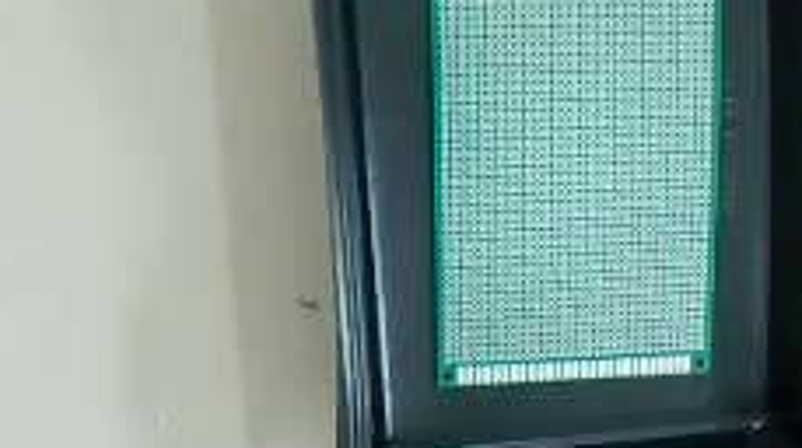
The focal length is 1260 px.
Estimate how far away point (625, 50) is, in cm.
32.9
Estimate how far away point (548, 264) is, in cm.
34.5
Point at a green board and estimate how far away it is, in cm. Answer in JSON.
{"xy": [576, 61], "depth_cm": 33.0}
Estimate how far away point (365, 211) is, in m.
0.319
